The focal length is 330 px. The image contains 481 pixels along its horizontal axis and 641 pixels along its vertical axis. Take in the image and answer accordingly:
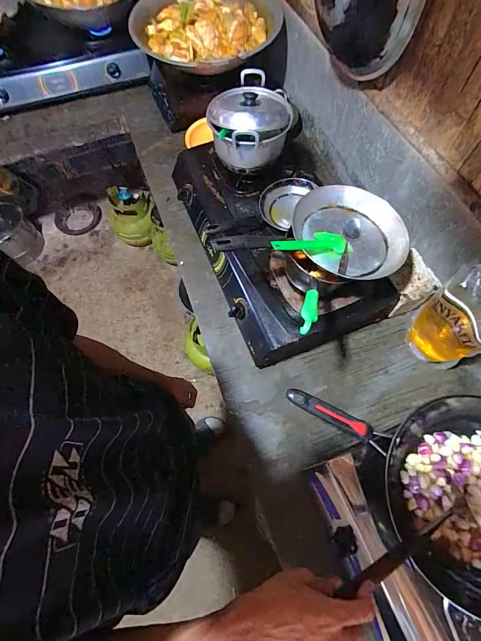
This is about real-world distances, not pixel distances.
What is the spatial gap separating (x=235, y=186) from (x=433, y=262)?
0.548m

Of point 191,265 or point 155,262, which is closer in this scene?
point 191,265

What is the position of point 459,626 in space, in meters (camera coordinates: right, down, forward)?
(0.350, 0.490, 0.522)

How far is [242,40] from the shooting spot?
918 mm

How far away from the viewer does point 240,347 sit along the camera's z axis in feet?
2.815

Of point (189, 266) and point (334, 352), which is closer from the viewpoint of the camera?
point (334, 352)

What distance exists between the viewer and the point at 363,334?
845 millimetres

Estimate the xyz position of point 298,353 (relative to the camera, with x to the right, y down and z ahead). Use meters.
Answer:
(0.148, 0.085, 0.838)

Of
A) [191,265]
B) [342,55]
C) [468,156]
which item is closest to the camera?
[468,156]

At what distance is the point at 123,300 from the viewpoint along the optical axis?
1.573m

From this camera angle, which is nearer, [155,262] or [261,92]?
[261,92]

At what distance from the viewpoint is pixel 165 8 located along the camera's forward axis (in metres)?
0.896

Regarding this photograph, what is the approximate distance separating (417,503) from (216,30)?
48.54 inches

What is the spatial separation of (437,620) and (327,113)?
1186 mm

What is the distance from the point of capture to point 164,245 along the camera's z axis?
149.6 centimetres

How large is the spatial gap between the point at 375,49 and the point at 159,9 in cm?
62.3

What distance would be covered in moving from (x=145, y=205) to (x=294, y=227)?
36.87 inches

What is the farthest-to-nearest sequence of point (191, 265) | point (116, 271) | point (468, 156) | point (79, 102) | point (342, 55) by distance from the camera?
1. point (116, 271)
2. point (79, 102)
3. point (191, 265)
4. point (342, 55)
5. point (468, 156)

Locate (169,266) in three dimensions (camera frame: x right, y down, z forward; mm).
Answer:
(-355, -271, 1628)

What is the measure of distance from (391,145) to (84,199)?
4.956 feet

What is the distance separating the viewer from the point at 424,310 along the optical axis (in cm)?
87.5

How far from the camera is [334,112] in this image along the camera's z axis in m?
0.930

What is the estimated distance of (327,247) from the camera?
68.3 centimetres
